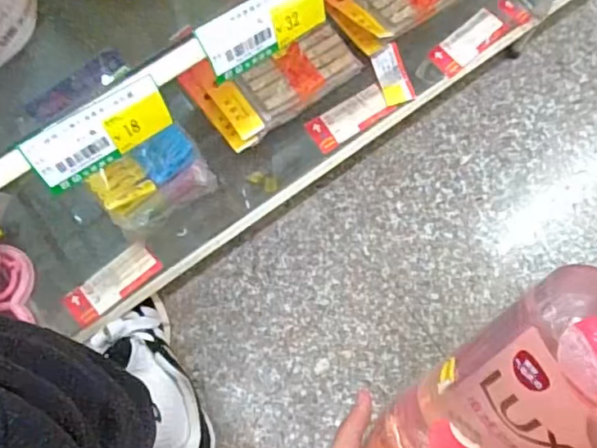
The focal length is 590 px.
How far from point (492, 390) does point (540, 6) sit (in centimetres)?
57.7

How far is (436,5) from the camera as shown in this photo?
691mm

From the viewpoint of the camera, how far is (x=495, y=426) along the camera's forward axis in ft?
0.949

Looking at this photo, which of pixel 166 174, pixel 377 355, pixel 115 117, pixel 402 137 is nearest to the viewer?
pixel 115 117

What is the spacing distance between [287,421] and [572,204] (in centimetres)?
45.0

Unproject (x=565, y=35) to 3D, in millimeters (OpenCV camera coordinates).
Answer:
(370, -261, 810)

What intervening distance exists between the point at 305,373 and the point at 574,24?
0.603 m

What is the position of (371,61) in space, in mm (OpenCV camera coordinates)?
(86, -191, 691)

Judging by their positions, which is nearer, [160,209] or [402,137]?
[160,209]

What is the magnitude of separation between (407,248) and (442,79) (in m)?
0.211

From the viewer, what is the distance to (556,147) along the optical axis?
77.2 centimetres

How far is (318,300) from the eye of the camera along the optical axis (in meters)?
0.722

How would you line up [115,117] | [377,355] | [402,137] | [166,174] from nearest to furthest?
[115,117], [166,174], [377,355], [402,137]

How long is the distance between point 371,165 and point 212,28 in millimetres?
460

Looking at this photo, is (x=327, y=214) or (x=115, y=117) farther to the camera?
(x=327, y=214)

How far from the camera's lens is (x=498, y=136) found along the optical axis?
0.776 meters

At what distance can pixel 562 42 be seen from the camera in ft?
2.646

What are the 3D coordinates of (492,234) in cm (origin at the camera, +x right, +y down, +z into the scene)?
(24.7, 1.4, 74.7)

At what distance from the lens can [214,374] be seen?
0.700 metres

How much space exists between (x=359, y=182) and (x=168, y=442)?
1.263 feet

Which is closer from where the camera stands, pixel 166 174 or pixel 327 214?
pixel 166 174

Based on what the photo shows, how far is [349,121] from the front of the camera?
2.235ft

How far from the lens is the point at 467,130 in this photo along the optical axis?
77.8cm
